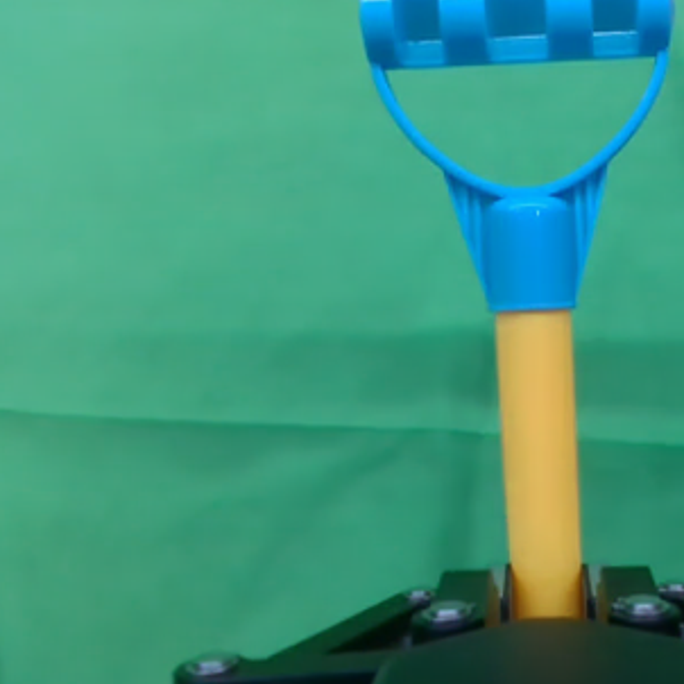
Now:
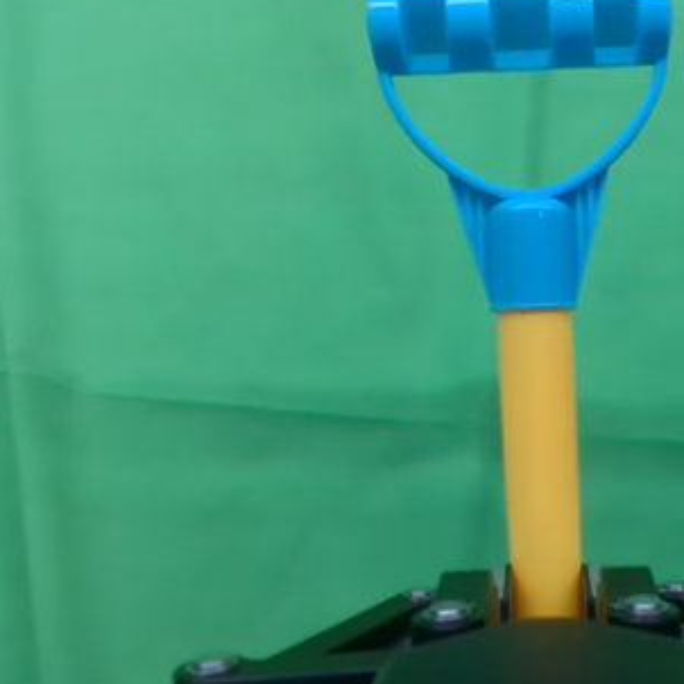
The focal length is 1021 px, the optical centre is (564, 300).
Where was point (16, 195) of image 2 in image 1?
out of view
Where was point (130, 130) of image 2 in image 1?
[72, 137]
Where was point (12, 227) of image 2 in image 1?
out of view
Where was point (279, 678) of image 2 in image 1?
on the gripper
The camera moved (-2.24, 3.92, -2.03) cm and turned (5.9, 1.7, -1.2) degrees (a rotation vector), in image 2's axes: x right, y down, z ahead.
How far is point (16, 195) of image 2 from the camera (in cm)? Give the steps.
Same point in image 1: out of view, so can't triangulate
Estimated depth ≈ 36.9 cm
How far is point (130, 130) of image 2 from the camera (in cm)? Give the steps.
Same point in image 1: (72, 137)
Lens distortion: small
With the camera's turn undone = (72, 137) rotated by (-5.9, -1.7, 1.2) degrees = (43, 231)
Disparity in y = 231 − 130 = 101 px
Pixels from centre = 231 − 300 = -69 px
Depth = (focal length × move down − pixels from centre × move ahead) ÷ disparity = (1021 × 3.92 − (-69) × (-2.03)) ÷ 101 = (4002.32 − 140.07) ÷ 101 = 3862.25 ÷ 101 = 38.2 cm
